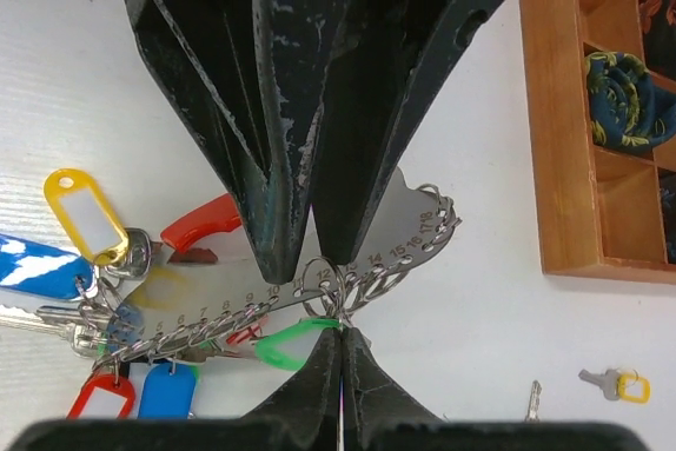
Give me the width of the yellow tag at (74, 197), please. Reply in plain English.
Somewhere near 2.2 cm.
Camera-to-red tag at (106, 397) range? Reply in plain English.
19.9 cm.
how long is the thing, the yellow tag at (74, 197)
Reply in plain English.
I'd put the yellow tag at (74, 197) at 4.9 cm.
